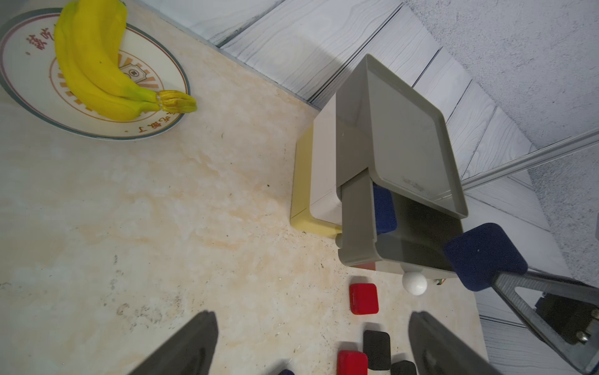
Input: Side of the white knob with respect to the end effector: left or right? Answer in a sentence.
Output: To line up with the white knob, the gripper must shift right.
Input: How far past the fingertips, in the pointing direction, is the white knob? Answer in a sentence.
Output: The forward offset of the white knob from the gripper's fingertips along the gripper's pointing direction is 0.124 meters.
